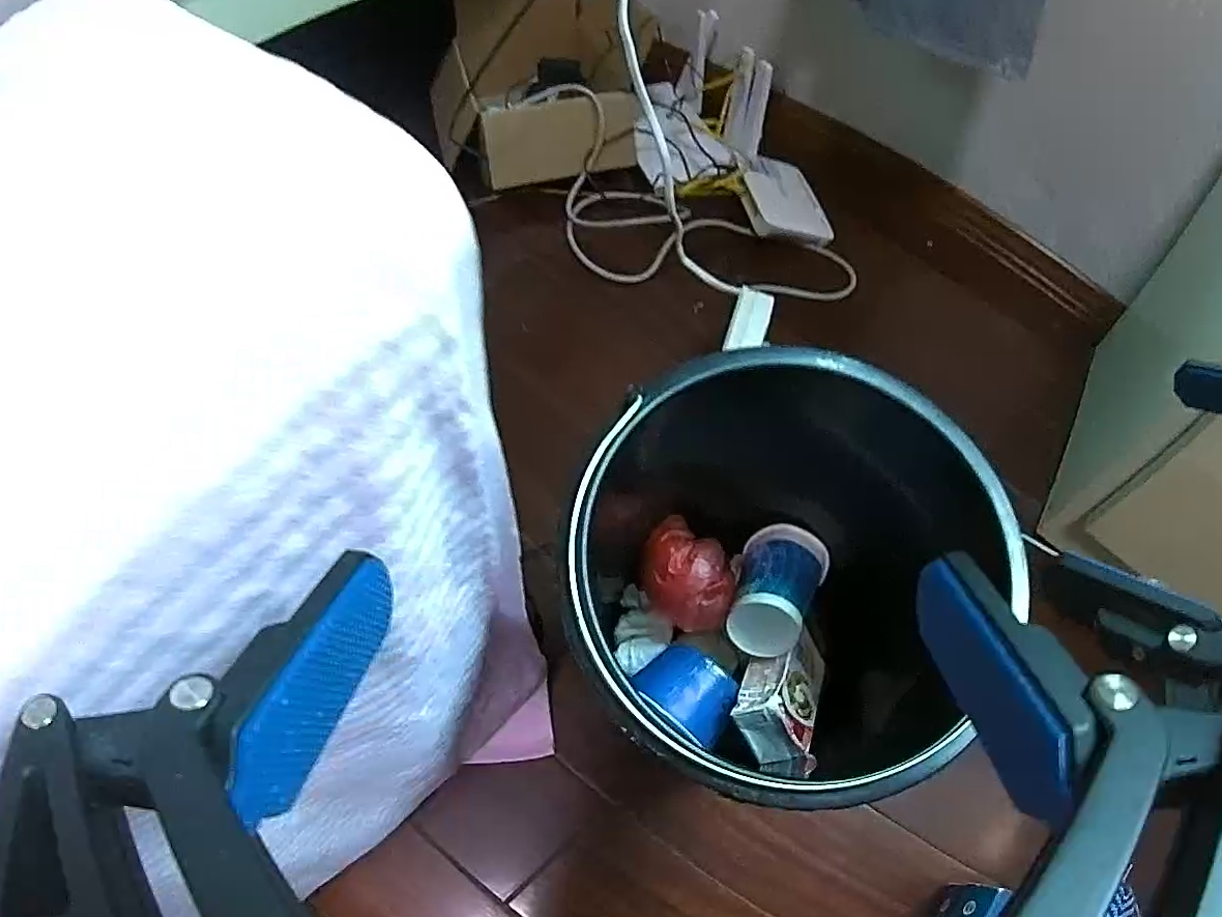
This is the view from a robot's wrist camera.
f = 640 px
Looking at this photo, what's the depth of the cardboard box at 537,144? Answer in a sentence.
The depth is 0.743 meters.
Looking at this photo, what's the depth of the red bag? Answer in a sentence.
The depth is 0.422 meters.
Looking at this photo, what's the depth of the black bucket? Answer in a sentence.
The depth is 0.408 meters.
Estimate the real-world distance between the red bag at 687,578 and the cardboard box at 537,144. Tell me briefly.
roughly 0.559 meters
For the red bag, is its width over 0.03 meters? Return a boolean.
true
